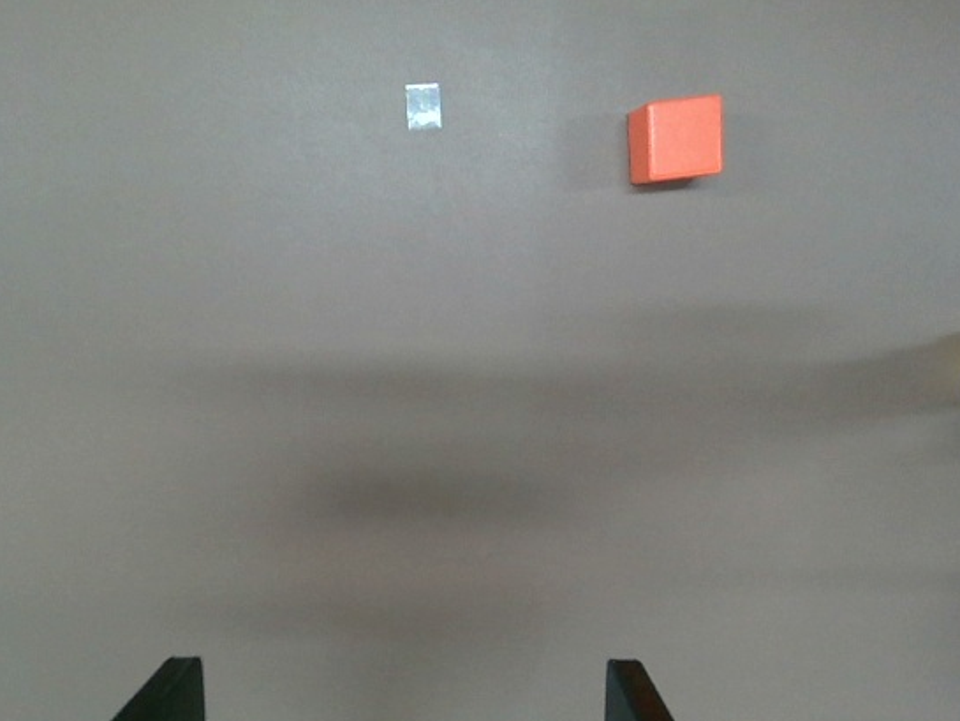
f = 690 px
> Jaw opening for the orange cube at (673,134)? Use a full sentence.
The orange cube at (673,134) has a width of 61 mm.
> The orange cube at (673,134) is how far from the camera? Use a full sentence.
The estimated depth of the orange cube at (673,134) from the camera is 449 mm.
